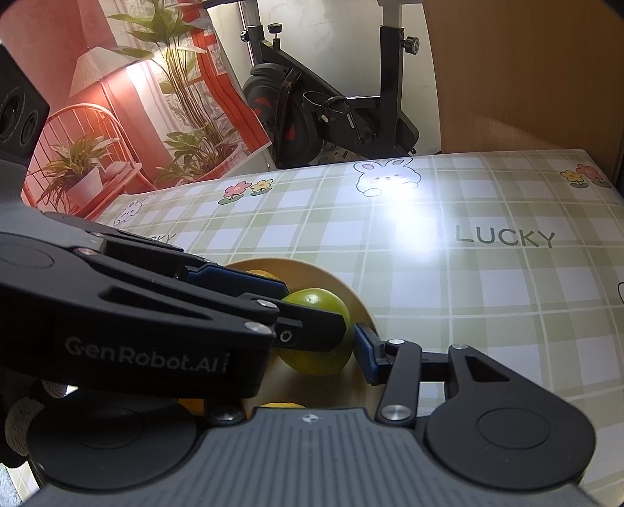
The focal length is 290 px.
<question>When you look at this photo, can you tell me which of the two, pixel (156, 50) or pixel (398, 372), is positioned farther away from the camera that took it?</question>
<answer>Pixel (156, 50)</answer>
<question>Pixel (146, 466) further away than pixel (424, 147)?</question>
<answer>No</answer>
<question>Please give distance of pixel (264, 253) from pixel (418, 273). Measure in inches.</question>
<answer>5.4 inches</answer>
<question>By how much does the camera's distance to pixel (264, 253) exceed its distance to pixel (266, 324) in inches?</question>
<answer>7.2 inches</answer>
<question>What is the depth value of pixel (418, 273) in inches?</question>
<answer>7.9 inches</answer>
